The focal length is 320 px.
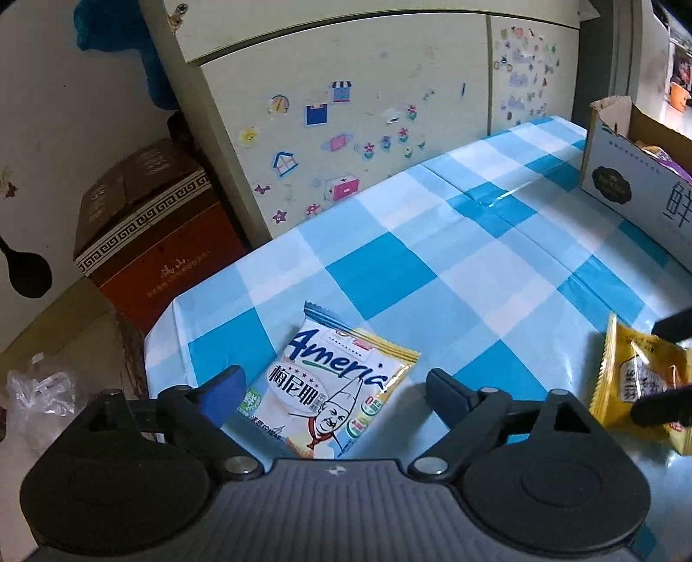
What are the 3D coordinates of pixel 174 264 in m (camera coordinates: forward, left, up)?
(0.401, 0.223, 0.042)

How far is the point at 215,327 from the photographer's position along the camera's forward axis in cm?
20.9

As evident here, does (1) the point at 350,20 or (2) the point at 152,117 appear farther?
(2) the point at 152,117

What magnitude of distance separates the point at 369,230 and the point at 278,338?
103 mm

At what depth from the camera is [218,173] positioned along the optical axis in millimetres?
352

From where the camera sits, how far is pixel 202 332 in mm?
208

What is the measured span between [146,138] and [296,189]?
50.1 centimetres

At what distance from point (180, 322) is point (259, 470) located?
0.187 m

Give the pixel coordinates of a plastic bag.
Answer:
(35, 389)

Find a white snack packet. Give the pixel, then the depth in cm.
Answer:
(329, 389), 15.2 cm

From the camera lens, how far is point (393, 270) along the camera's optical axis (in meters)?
0.206

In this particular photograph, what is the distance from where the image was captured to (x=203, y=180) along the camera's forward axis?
0.362m

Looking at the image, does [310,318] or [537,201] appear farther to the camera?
[537,201]

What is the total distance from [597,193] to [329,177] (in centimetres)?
24.3

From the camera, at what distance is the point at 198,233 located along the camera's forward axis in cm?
39.7

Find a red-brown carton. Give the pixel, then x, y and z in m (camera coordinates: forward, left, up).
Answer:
(152, 225), at (0.350, 0.233, 0.088)

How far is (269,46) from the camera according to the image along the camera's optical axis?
0.152 metres

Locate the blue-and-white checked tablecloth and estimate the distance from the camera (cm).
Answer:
(433, 242), 21.4 cm

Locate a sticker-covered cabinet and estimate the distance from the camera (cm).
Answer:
(346, 108), 21.0 cm

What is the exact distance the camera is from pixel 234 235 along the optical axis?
433 mm

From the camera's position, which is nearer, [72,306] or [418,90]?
[418,90]

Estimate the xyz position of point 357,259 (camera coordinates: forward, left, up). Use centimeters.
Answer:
(21.9, -1.3, 2.5)
